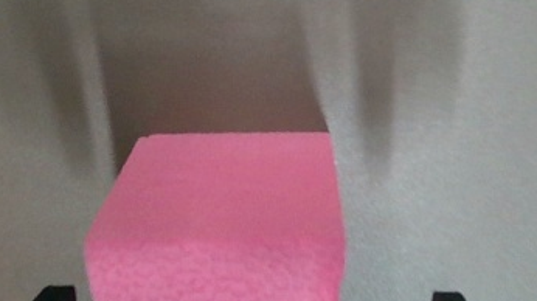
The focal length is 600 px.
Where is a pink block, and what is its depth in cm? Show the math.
Pixel: (214, 244)
Edges: (92, 290), (339, 286)
Span in the image = sqrt((339 - 92)**2 + (290 - 286)**2) = 247 px
Real span ~ 5.3 cm
Distance = focal length * real span / span in the image = 600 * 5.3 / 247 = 12.9 cm
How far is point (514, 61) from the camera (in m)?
0.180
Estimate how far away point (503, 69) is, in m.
0.181
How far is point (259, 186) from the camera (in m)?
0.150
